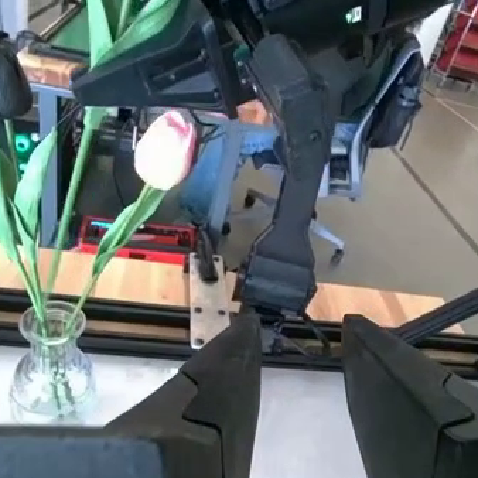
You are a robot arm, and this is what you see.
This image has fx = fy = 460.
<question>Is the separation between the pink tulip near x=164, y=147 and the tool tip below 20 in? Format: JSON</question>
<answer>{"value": true}</answer>
